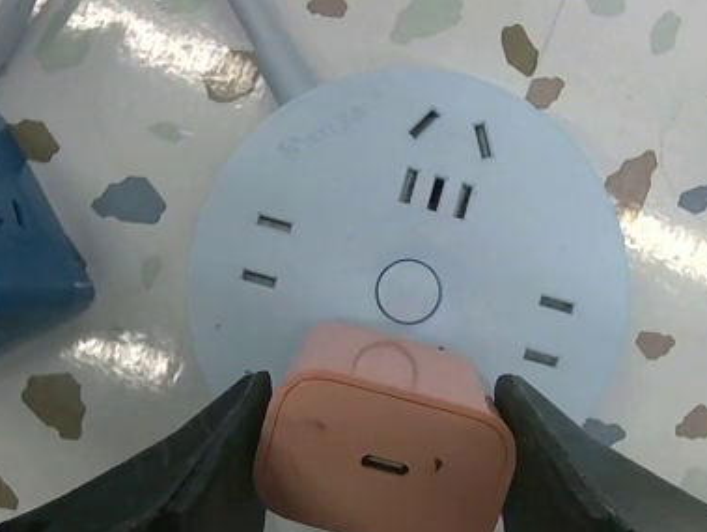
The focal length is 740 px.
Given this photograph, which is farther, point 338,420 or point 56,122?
point 56,122

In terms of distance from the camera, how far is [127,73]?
7.73 inches

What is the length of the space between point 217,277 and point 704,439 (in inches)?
5.28

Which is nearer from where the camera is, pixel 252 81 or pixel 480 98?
pixel 480 98

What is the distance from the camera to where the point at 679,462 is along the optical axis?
0.622 ft

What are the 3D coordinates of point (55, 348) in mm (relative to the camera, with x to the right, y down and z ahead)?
(-79, 22, 196)

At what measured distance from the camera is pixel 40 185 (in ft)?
0.65

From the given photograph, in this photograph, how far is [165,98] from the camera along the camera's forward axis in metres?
0.20

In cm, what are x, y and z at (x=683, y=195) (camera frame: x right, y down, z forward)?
(8.7, -1.9, 19.1)

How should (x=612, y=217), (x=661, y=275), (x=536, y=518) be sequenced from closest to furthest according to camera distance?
(x=536, y=518)
(x=612, y=217)
(x=661, y=275)

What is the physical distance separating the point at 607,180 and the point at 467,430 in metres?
0.10

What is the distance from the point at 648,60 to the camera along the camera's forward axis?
0.19 m

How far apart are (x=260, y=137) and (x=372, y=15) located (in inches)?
2.08

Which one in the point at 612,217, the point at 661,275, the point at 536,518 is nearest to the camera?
the point at 536,518

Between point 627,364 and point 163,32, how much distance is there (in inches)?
5.90

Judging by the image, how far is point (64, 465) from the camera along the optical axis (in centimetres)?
19.6

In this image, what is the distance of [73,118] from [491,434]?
139 millimetres

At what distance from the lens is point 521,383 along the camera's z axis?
0.443ft

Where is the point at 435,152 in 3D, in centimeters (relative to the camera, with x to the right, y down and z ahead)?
(1.8, -2.5, 16.4)

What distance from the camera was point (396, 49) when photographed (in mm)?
194

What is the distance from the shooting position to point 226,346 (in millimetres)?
167

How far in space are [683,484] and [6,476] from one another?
18.1cm

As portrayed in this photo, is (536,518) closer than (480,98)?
Yes
